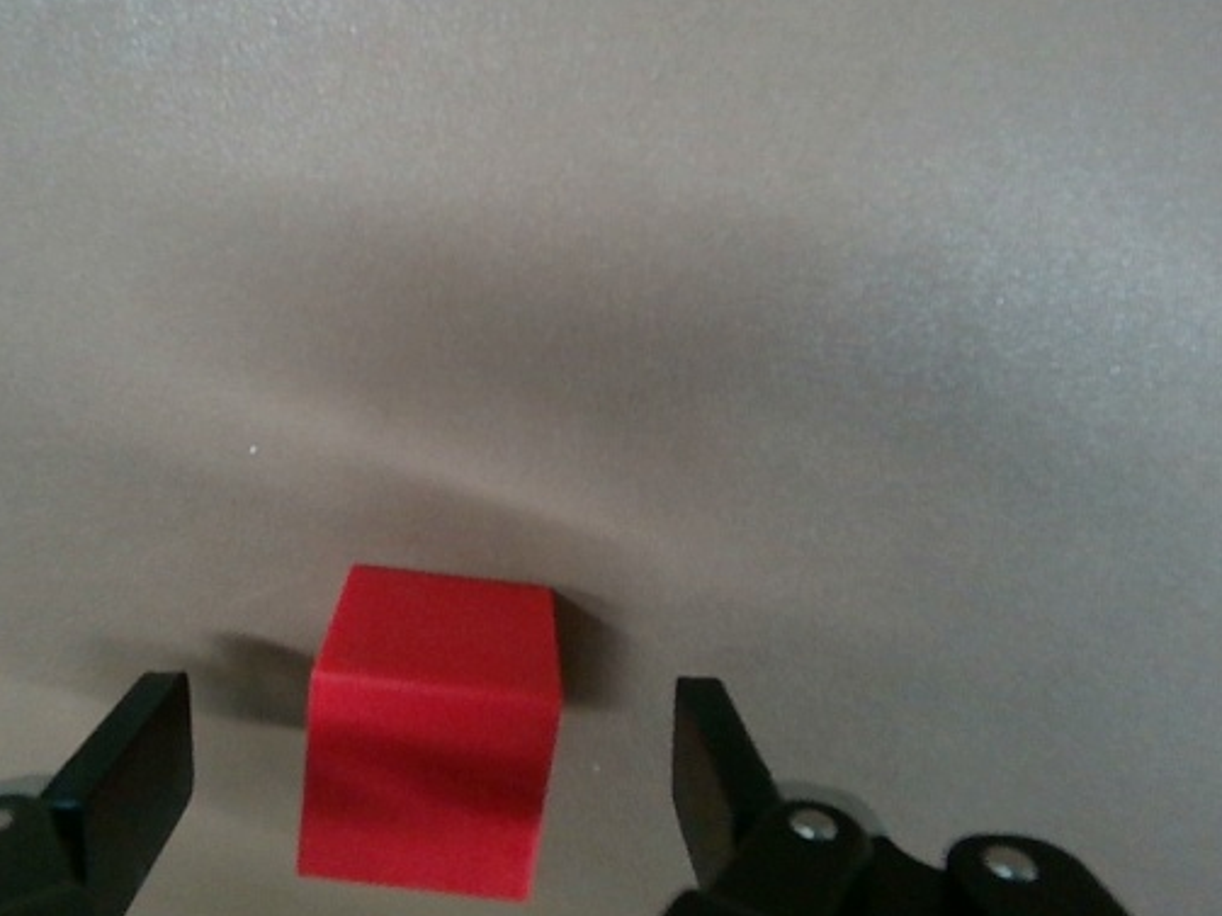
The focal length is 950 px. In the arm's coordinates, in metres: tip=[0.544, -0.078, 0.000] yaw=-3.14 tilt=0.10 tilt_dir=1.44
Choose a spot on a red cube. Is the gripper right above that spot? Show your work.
Red cube: pixel (431, 761)
Where the gripper would land: (431, 747)
Error right in the picture: about 0.003 m
Error up in the picture: about 0.020 m
Picture right, in the arm's axes = (cos(yaw), sin(yaw)) = (cos(-3.14), sin(-3.14)) = (-1.000, -0.002)
Picture up, in the arm's axes = (-sin(yaw), cos(yaw)) = (0.002, -1.000)
Move = error right * picture right + error up * picture up = 0.003 * (-1.000, -0.002) + 0.020 * (0.002, -1.000) = (-0.003, -0.020) m
Goal = tip + move = (0.544, -0.078) + (-0.003, -0.020) = (0.541, -0.098) m
Length of the move = sqrt((-0.003)^2 + (-0.020)^2) = 0.02022 m
Lined up (within 0.02 m)? 0.02022 >= 0.02, so no
